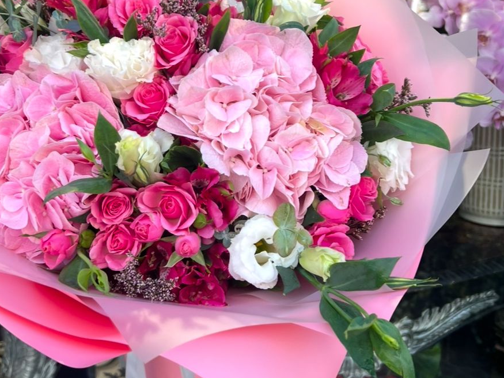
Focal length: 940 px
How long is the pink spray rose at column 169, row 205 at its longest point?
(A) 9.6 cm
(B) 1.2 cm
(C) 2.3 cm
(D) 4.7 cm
(D)
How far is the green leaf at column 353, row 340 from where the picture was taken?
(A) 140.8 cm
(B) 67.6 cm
(B)
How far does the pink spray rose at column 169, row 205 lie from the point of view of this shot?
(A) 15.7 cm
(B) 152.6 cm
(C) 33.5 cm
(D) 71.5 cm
(D)
